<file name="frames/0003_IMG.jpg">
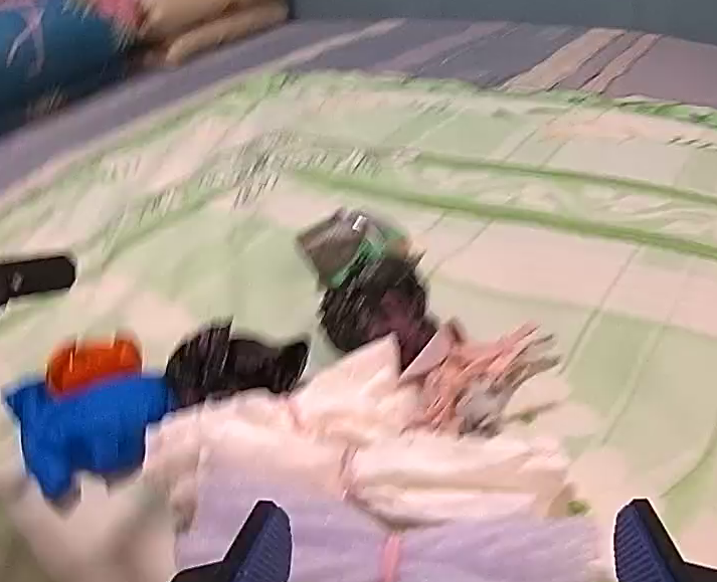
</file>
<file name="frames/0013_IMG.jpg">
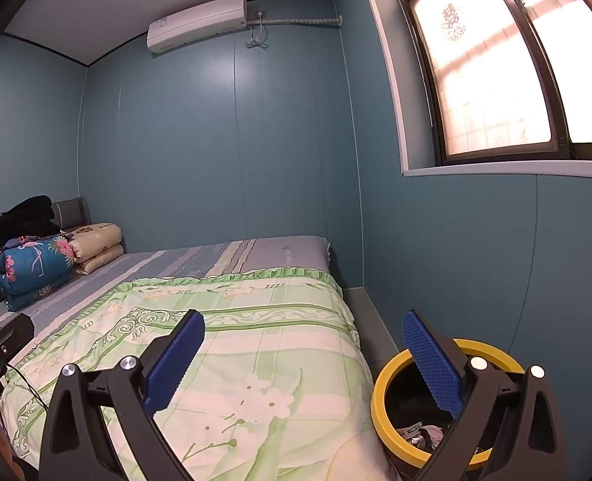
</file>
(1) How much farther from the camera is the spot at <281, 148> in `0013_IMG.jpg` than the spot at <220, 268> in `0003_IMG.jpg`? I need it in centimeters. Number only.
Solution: 117
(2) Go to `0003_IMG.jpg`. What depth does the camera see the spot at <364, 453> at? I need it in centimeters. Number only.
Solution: 26
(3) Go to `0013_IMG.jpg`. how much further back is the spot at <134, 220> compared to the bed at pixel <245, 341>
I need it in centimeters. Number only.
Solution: 131
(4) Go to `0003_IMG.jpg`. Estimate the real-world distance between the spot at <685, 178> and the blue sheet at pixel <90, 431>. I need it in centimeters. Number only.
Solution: 50
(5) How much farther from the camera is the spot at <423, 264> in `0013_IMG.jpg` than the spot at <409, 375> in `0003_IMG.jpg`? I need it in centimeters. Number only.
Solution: 49
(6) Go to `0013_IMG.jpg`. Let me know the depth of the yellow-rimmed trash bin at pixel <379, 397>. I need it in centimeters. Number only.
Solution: 29
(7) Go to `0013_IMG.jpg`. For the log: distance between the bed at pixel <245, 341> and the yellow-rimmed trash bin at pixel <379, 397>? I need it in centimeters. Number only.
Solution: 33
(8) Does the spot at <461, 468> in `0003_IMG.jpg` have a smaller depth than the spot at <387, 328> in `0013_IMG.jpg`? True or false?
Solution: True.
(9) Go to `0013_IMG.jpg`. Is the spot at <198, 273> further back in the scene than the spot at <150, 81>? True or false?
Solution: False.
